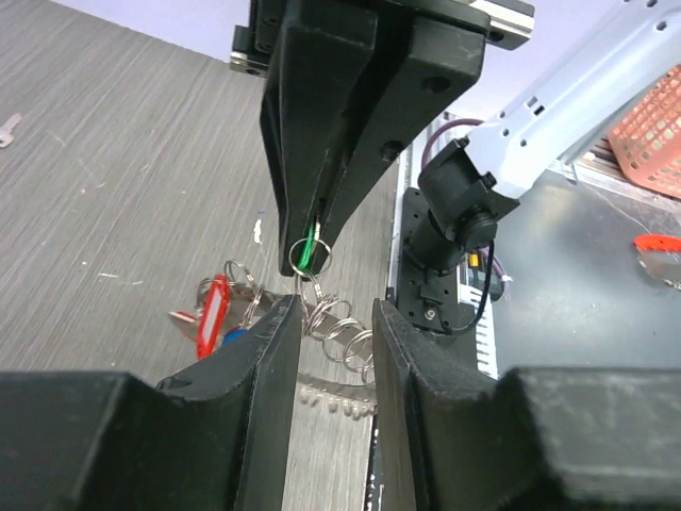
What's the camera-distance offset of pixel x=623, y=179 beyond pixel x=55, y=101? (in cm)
25.4cm.
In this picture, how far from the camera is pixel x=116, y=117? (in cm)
49.0cm.
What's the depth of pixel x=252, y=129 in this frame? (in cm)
54.4cm.
